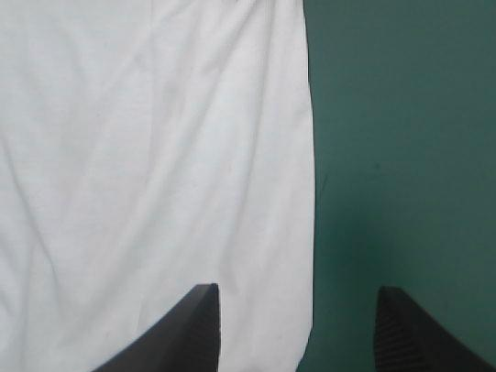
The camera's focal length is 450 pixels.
the white fabric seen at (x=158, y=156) lateral offset from jaws: Left 9.8 centimeters
the white fabric approach depth from the jaw tips: 21.0 centimeters
